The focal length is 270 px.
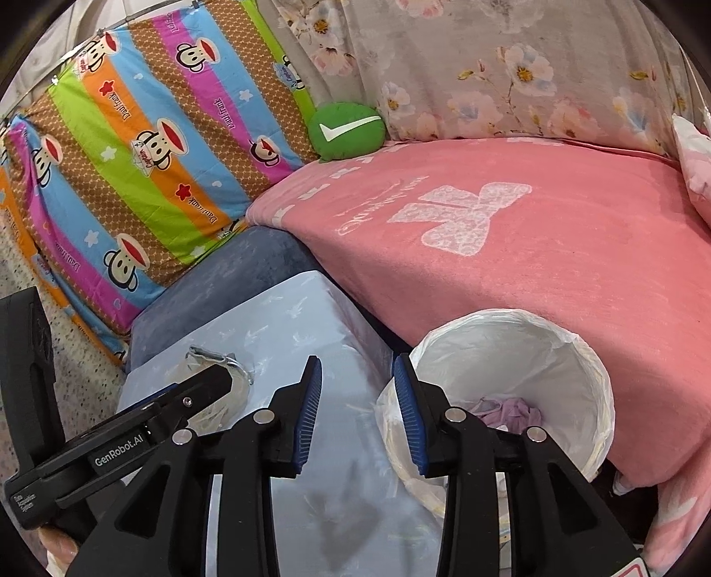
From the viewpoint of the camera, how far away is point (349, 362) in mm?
369

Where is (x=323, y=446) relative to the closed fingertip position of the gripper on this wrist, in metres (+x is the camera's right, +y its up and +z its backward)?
(-0.040, -0.133, -0.154)

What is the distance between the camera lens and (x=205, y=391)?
0.413 ft

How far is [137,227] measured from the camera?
76.7cm

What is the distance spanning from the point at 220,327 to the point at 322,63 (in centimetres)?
117.5

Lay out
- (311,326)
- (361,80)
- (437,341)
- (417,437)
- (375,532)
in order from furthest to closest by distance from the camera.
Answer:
(361,80), (311,326), (437,341), (375,532), (417,437)

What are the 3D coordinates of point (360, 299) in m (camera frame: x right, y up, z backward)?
(0.006, -0.001, -0.672)

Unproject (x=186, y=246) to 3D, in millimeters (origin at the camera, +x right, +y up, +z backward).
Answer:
(-686, 213, -942)

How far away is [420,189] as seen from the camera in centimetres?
59.9

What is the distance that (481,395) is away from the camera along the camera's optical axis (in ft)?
1.35

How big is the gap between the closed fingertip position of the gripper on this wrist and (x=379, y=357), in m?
0.43

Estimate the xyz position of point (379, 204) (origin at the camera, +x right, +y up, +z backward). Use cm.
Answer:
(5.0, 21.9, -61.3)

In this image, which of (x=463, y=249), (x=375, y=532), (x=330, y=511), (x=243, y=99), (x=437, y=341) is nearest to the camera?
(x=375, y=532)

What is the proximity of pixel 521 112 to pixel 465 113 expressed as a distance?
0.21 metres

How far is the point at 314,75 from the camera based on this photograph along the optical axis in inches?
37.69

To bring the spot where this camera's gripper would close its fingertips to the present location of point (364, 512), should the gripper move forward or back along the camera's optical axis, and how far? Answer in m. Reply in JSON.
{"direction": "forward", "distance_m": 0.081}

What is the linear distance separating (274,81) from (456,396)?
1.34 m

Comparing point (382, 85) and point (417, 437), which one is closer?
point (417, 437)

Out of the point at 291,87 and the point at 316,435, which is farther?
the point at 291,87

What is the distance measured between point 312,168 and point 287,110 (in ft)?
1.04

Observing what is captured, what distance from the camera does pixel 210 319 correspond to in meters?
0.73

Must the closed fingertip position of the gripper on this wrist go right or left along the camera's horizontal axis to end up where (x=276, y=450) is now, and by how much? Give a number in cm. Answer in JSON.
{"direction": "left", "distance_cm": 2.4}

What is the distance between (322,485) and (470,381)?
0.883 feet

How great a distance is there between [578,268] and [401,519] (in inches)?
14.16

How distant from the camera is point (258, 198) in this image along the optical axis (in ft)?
3.59

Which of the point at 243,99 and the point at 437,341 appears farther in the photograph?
the point at 243,99

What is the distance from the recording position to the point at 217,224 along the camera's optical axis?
3.303 feet
